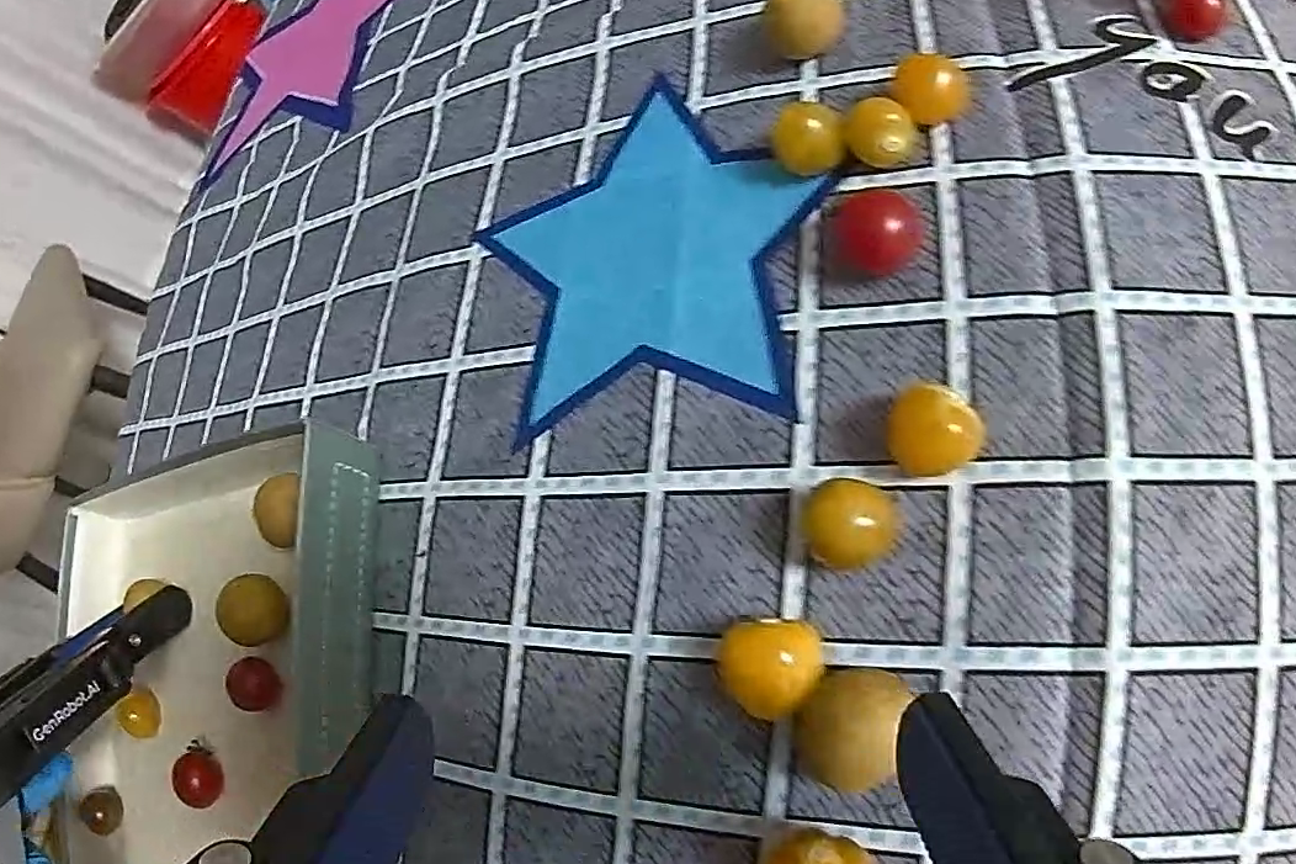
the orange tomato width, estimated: 0.024 m.
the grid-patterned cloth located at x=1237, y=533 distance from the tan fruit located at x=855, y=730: 0.101 m.
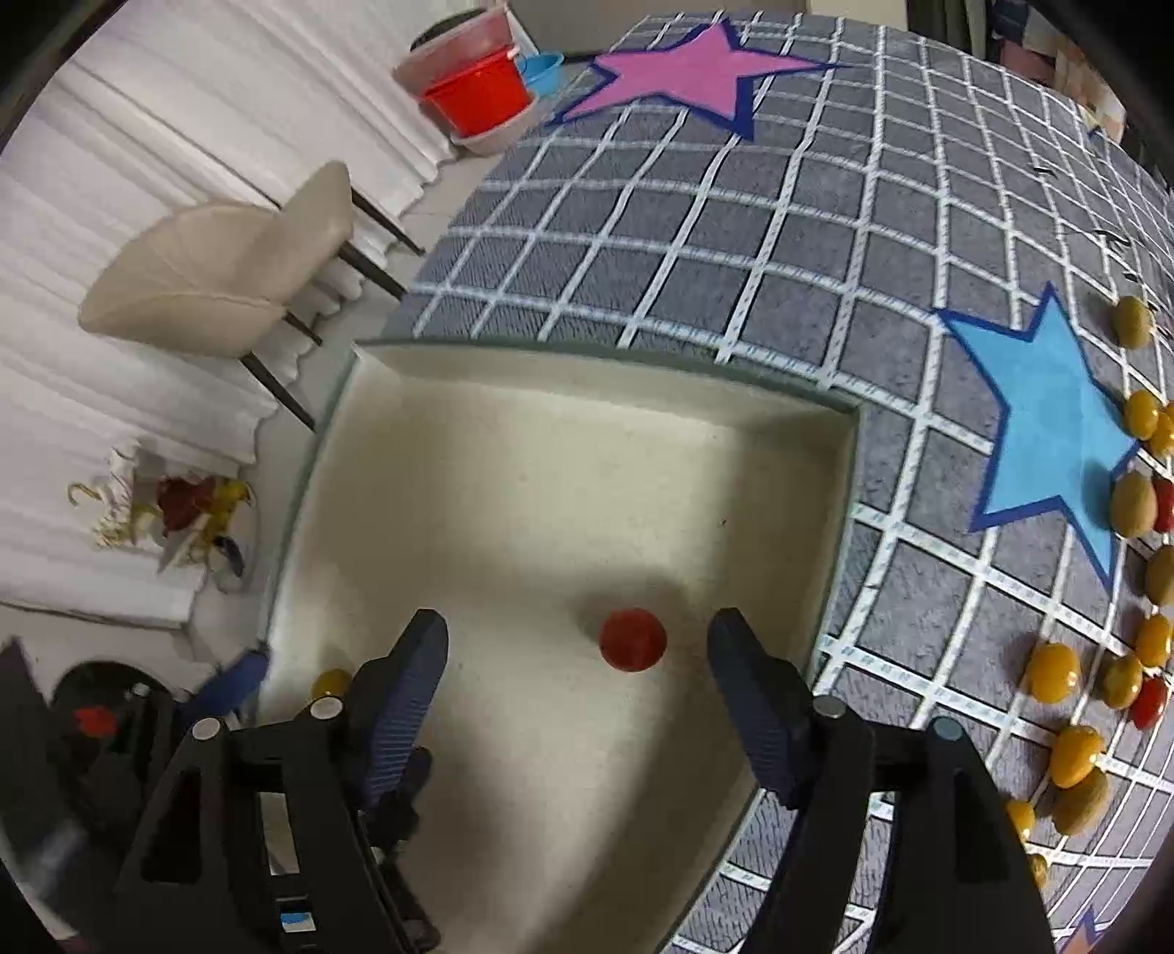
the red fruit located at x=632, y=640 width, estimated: 0.021 m.
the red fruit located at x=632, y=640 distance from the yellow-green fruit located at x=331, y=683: 0.146 m.
